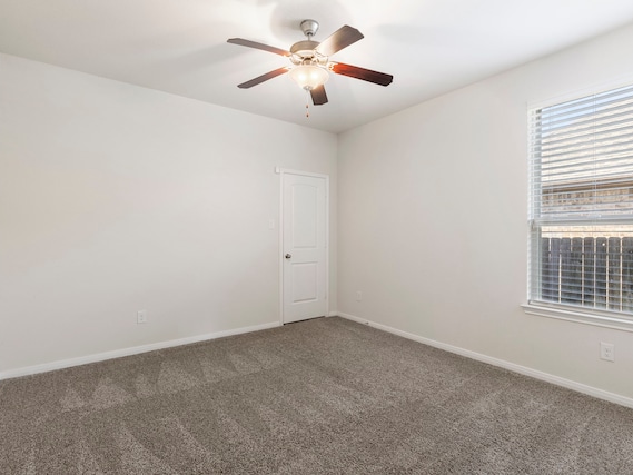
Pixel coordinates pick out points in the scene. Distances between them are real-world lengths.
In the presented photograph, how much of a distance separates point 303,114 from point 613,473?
3.92 metres

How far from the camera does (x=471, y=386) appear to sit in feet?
8.73

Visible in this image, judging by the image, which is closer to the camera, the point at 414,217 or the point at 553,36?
the point at 553,36

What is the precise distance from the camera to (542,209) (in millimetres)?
2830

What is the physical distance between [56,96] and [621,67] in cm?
444

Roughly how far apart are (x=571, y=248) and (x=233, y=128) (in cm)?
351

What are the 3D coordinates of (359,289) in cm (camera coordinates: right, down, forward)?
(58, 70, 454)

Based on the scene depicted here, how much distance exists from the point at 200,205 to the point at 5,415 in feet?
7.50

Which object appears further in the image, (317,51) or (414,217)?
(414,217)

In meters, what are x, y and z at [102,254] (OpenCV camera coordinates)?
(-2.00, 0.16, 3.12)

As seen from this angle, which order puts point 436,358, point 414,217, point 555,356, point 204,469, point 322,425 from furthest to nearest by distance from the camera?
1. point 414,217
2. point 436,358
3. point 555,356
4. point 322,425
5. point 204,469

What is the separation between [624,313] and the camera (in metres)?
2.42

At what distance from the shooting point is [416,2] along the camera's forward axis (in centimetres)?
213

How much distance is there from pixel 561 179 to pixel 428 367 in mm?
1909

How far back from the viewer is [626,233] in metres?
2.42

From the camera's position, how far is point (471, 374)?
2886 millimetres

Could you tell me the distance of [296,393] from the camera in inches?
99.7

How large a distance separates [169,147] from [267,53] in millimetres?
1485

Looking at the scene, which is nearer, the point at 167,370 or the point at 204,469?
the point at 204,469

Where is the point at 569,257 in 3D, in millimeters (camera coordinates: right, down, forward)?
(2005, 159, 2705)

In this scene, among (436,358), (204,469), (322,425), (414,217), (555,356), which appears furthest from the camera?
(414,217)

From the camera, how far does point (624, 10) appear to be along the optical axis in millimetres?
2195

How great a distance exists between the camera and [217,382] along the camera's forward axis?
2.70 metres
